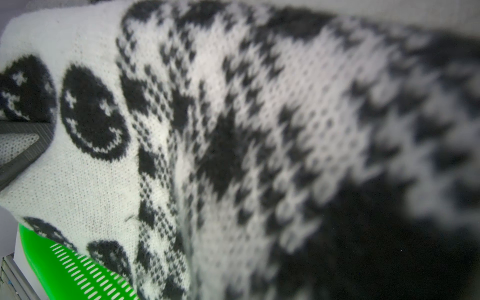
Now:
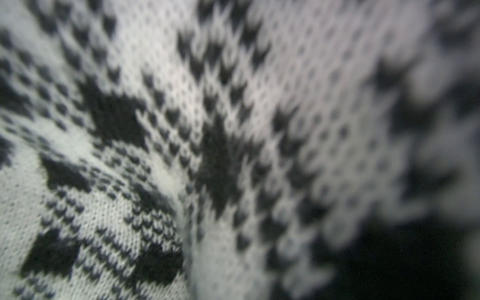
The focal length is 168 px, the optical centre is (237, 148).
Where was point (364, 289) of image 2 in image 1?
on the gripper
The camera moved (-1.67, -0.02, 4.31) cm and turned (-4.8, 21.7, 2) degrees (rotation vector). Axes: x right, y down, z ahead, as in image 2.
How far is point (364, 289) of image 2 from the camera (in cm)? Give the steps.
Same point in image 1: it moves with the camera, so can't triangulate
Depth: about 3.7 cm
